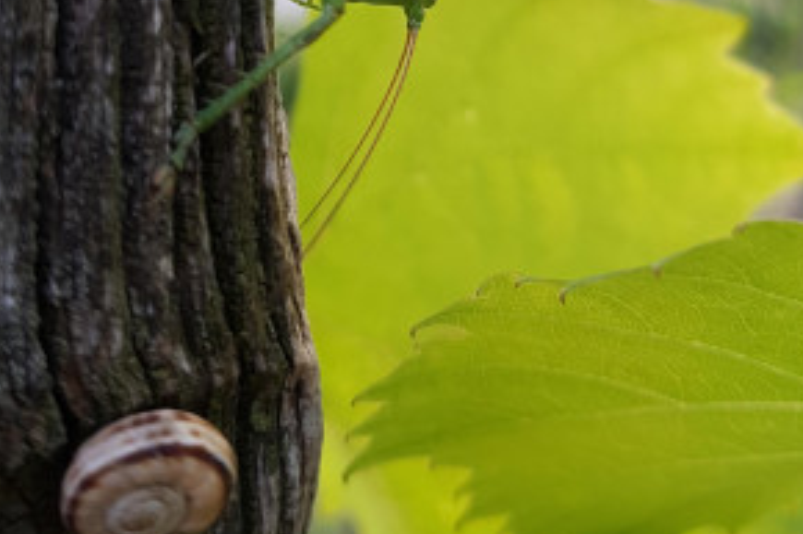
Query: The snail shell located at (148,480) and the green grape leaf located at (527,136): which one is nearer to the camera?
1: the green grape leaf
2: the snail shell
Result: 2
